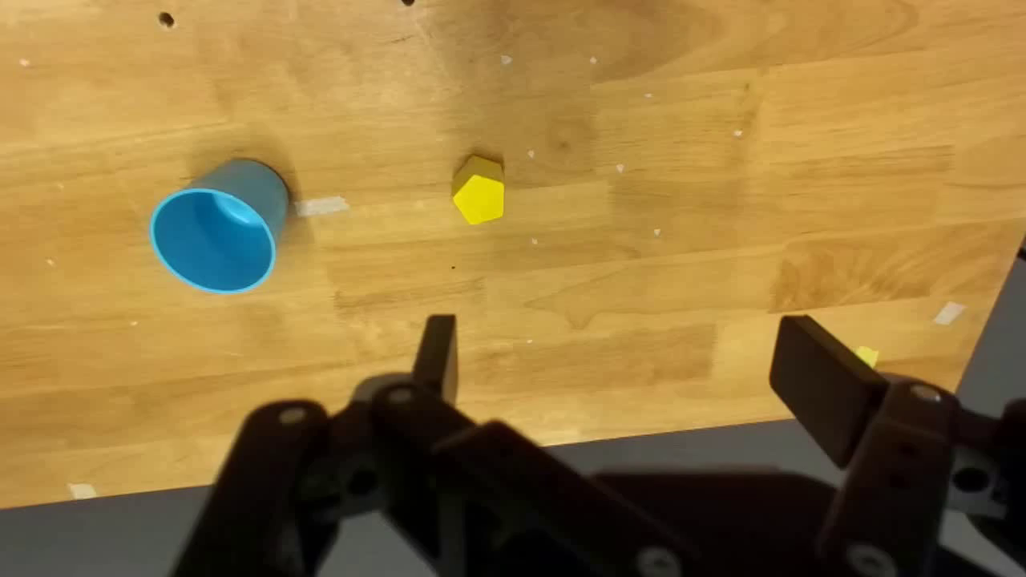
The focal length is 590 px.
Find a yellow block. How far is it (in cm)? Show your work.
Position in the image: (478, 187)
Edge pixels: (478, 156), (478, 223)
Size in pixels = 223 - 156 = 67 px
Physical size ~ 5.1 cm
Depth = focal length * physical size / size in pixels = 590 * 5.1 / 67 = 44.9 cm
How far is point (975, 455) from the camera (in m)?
0.112
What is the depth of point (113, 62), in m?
0.401
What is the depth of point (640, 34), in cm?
41.6
